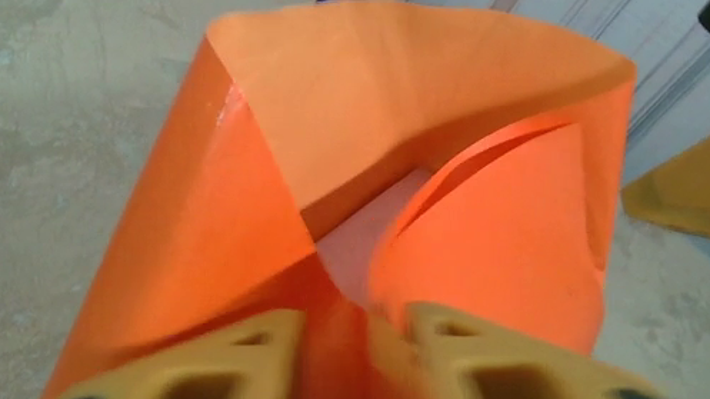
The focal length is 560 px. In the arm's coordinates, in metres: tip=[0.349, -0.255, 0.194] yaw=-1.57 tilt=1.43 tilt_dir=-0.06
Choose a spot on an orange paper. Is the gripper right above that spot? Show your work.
Orange paper: at (309, 110)
Where the gripper would land: (350, 328)
Offset right in the picture ≈ -0.016 m
Offset up in the picture ≈ 0.034 m
Picture right, in the arm's axes = (cos(yaw), sin(yaw)) = (cos(-1.57), sin(-1.57)) = (0.001, -1.000)
Picture up, in the arm's axes = (-sin(yaw), cos(yaw)) = (1.000, 0.001)
Move = offset right · picture right + offset up · picture up = -0.016 · (0.001, -1.000) + 0.034 · (1.000, 0.001) = (0.034, 0.016) m
Goal = tip + move = (0.349, -0.255) + (0.034, 0.016) = (0.383, -0.239) m
Distance to move = √(0.034² + 0.016²) = 0.038 m
Lined up (within 0.02 m)? 0.038 ≥ 0.02, so no
